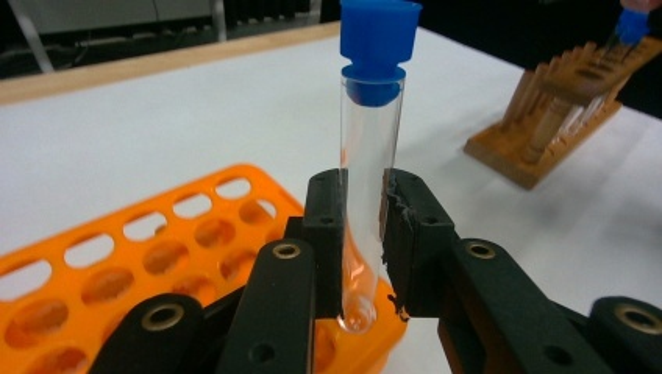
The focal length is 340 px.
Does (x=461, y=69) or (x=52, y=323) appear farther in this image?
(x=461, y=69)

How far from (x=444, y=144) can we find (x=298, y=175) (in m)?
0.147

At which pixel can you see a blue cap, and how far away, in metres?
(378, 47), 0.059 metres

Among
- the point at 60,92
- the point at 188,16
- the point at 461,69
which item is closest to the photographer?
the point at 60,92

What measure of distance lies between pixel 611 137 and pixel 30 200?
526 mm

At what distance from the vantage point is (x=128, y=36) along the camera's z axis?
6.074 ft

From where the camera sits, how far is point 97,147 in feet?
0.859

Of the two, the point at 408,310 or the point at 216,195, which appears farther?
the point at 216,195

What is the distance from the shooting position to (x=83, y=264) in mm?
188

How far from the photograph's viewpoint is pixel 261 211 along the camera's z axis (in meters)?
0.171

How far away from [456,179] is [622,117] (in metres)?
0.291

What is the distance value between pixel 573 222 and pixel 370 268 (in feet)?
0.795

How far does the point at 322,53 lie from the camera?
0.454 m

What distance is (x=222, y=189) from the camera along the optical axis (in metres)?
0.243

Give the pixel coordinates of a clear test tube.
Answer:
(364,194)

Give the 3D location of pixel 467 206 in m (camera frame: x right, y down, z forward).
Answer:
(0.104, 0.014, 0.259)

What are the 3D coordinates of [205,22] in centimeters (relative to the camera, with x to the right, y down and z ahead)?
(-76.5, -100.6, 204.8)

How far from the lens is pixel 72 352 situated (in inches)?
4.42

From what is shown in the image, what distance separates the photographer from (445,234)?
0.075 metres
